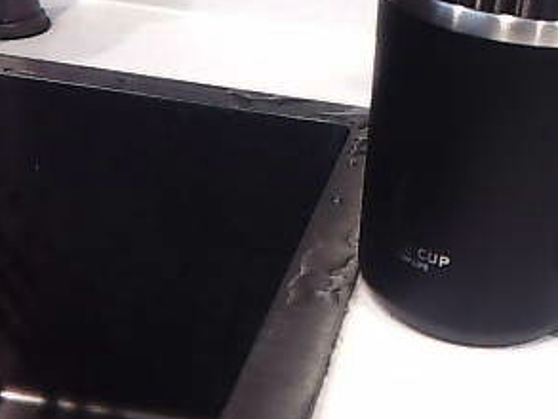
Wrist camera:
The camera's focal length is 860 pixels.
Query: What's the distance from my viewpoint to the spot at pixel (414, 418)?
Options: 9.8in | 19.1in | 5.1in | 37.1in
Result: 9.8in
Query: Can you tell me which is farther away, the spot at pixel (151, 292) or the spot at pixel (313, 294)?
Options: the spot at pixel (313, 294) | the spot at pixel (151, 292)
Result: the spot at pixel (151, 292)
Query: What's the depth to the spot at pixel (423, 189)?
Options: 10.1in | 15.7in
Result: 10.1in
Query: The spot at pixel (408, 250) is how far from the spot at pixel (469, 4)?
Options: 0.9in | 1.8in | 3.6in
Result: 3.6in
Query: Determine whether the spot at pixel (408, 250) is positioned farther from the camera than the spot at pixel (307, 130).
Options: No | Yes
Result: No
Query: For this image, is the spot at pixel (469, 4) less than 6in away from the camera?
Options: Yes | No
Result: No
